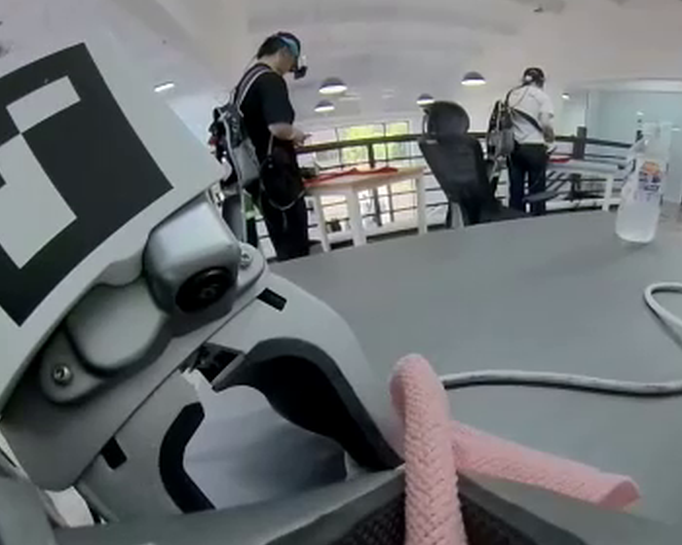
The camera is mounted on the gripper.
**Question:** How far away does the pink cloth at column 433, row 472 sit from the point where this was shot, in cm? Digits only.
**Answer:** 7.4

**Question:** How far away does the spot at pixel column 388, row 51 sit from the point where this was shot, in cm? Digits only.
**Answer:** 430.0

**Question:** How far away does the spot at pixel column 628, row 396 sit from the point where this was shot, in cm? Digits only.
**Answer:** 11.7

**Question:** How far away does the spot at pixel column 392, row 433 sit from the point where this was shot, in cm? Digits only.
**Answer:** 12.2

